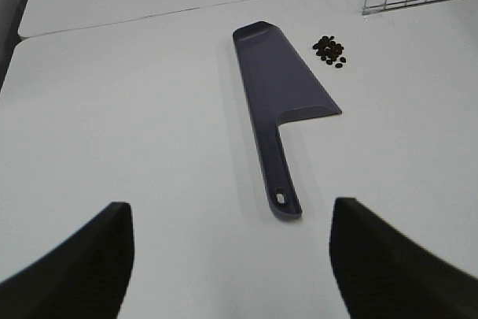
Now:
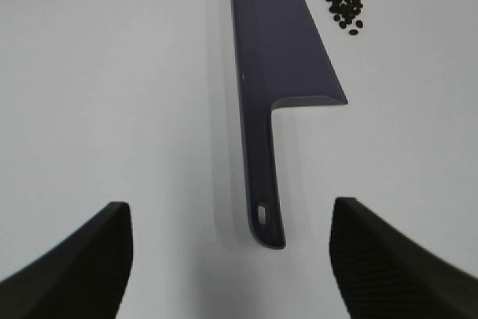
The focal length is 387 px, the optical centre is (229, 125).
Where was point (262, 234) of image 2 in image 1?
[282, 212]
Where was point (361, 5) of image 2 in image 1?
[342, 48]
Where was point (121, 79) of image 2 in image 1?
[156, 119]
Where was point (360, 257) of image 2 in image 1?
on the gripper
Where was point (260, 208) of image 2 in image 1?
[278, 195]
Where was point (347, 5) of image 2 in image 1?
[331, 49]
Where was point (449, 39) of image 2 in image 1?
[421, 60]
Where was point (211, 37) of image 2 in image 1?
[224, 83]
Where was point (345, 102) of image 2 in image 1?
[340, 112]
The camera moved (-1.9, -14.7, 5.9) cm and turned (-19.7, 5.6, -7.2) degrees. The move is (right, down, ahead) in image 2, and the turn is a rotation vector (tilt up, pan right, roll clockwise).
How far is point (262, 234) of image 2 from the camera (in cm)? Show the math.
In image 1: (282, 212)
Lens distortion: small
With the camera's turn undone = (282, 212) rotated by (19.7, -5.6, 7.2) degrees = (240, 81)
Parallax in y = 81 - 234 = -153 px
Pixels from centre = 81 - 125 = -44 px
Depth = (focal length * move down - pixels from centre * move ahead) / parallax = (387 * (-14.7) - (-44) * 5.9) / (-153) = (-5688.9 - (-259.6)) / (-153) = -5429.3 / (-153) = 35.5 cm
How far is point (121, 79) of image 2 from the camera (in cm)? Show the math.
In image 1: (156, 119)
Lens distortion: small
With the camera's turn undone = (156, 119) rotated by (19.7, -5.6, 7.2) degrees = (119, -35)
Parallax in y = -35 - 79 = -114 px
Pixels from centre = -35 - 125 = -160 px
Depth = (focal length * move down - pixels from centre * move ahead) / parallax = (387 * (-14.7) - (-160) * 5.9) / (-114) = (-5688.9 - (-944)) / (-114) = -4744.9 / (-114) = 41.6 cm
